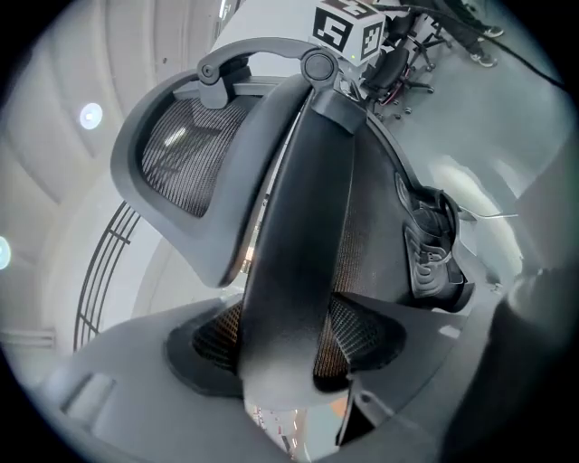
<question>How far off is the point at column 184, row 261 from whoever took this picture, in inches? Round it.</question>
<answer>88</answer>
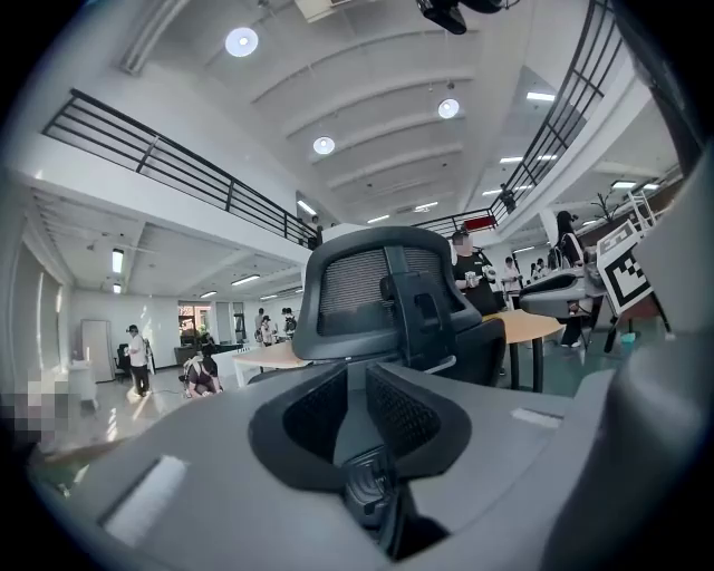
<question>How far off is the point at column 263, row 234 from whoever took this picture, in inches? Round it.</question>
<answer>103</answer>
